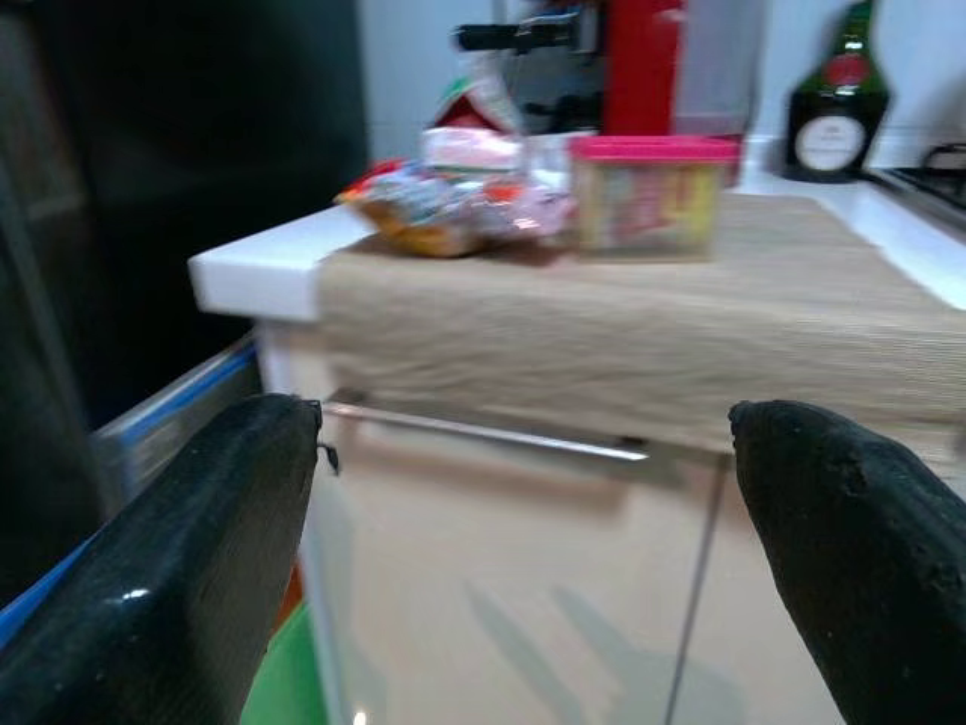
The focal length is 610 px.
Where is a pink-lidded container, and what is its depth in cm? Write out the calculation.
Pixel: (645, 189)
Edge pixels: (575, 198), (717, 198)
Size in the image = 717 − 575 = 142 px
Actual size ≈ 8.3 cm
Depth = focal length × actual size / size in the image = 610 × 8.3 / 142 = 35.7 cm
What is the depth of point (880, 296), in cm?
30.9
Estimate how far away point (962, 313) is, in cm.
28.8
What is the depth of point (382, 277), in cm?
35.0
